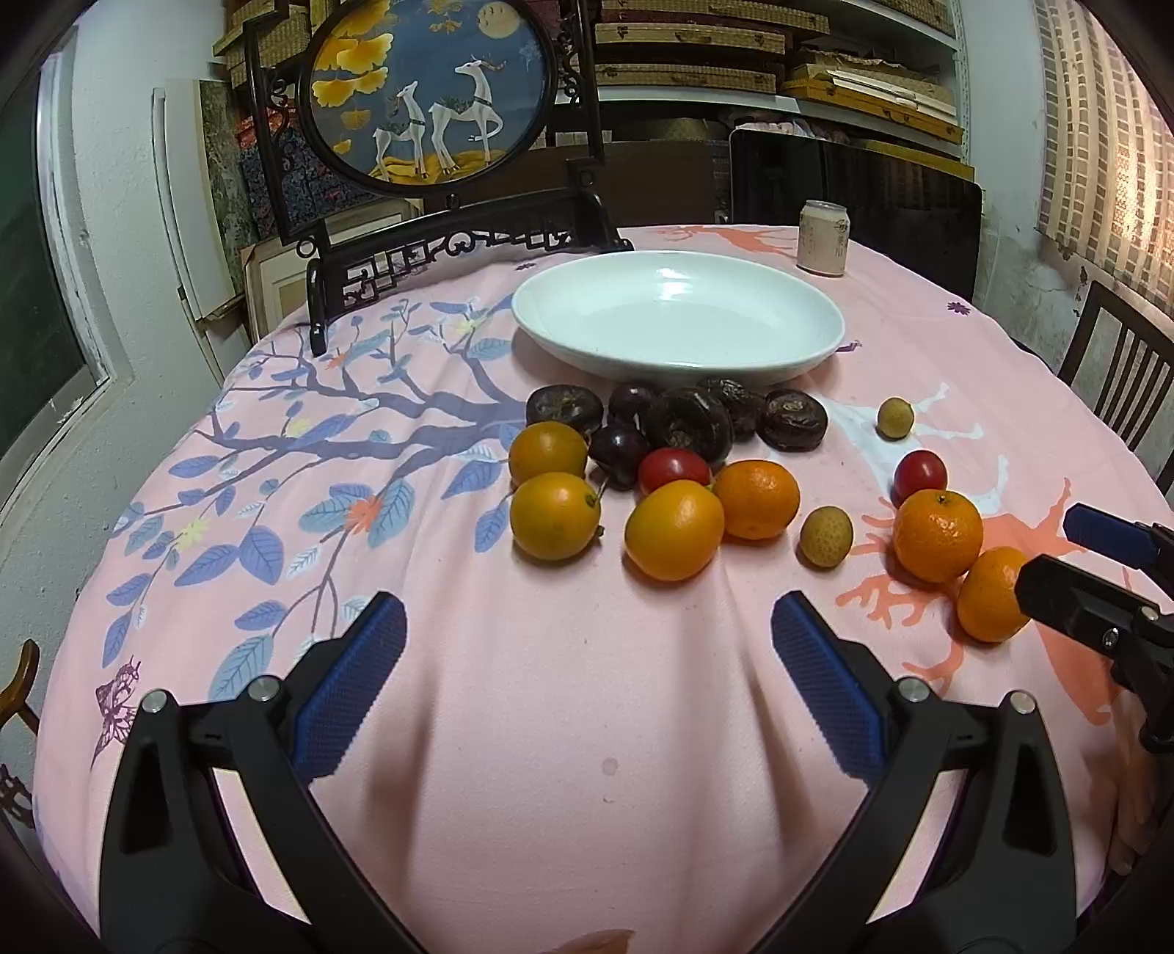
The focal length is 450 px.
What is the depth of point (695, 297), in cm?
39.0
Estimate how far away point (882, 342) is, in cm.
32.5
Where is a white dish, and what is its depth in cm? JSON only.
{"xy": [680, 318], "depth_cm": 35.5}
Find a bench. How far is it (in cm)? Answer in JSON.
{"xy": [512, 696], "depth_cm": 14.3}
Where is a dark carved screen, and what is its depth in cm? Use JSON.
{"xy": [428, 95], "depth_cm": 35.2}
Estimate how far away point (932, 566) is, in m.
0.14
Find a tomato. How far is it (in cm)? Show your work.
Location: (671, 469)
Opposite edges: (637, 474), (706, 463)
Apparent size = sqrt((706 - 637)**2 + (474 - 463)**2) = 70 px
Real size ~ 3.1 cm
Distance from the camera = focal length * real size / apparent size = 450 * 3.1 / 70 = 19.9 cm
